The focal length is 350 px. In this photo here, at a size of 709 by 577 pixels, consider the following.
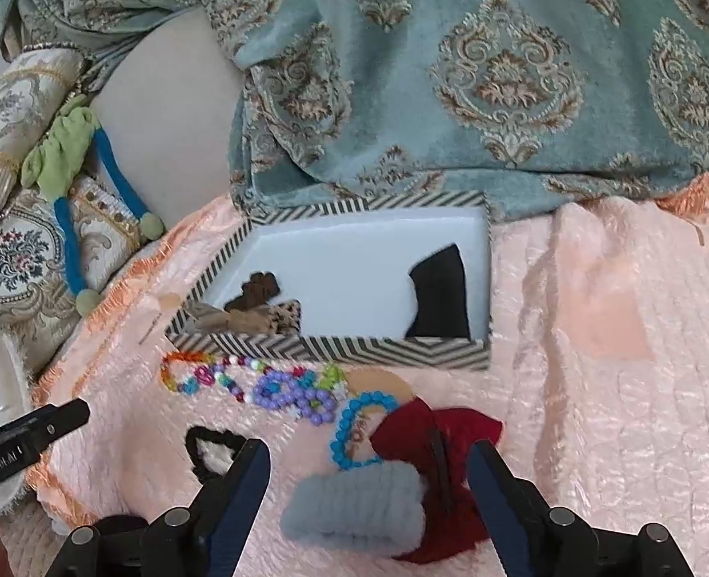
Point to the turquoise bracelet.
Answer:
[353,430]

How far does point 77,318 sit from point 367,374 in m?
0.690

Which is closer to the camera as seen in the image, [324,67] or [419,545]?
[419,545]

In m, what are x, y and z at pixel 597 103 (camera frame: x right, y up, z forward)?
(0.313, 0.268, 0.341)

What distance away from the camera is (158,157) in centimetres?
71.0

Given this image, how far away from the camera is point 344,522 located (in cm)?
15.0

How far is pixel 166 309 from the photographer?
1.545ft

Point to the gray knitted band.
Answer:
(353,510)

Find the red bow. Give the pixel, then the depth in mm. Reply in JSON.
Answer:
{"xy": [440, 465], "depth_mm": 179}

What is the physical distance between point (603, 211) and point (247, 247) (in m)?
0.480

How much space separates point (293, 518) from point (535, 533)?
0.491 ft

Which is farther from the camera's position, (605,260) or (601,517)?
(605,260)

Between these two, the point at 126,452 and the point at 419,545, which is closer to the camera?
the point at 419,545

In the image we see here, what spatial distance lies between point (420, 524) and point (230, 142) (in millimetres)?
616

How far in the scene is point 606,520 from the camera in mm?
135

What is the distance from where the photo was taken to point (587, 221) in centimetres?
34.0

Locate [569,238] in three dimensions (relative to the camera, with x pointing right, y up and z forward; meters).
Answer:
(0.223, 0.062, 0.320)

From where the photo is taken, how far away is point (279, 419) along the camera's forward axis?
265 millimetres

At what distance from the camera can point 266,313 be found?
12.85 inches

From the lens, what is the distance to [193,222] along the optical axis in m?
0.655
